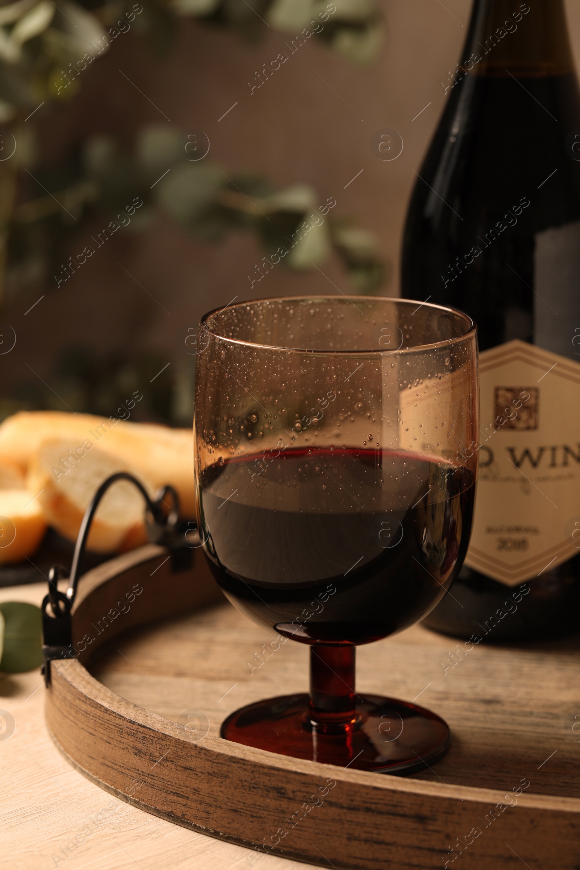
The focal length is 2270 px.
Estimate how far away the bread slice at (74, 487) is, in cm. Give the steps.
Endpoints: (32, 491), (138, 492)
Real size ~ 3.9 cm
Size in the image = sqrt((138 - 32)**2 + (492 - 491)**2) = 106 px
Depth = focal length * real size / size in the image = 2270 * 3.9 / 106 = 83.5 cm
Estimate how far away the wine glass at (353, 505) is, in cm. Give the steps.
Endpoints: (335, 295), (335, 765)
Real size ~ 13.1 cm
Size in the image = 765 - 295 = 470 px
Depth = focal length * real size / size in the image = 2270 * 13.1 / 470 = 63.3 cm
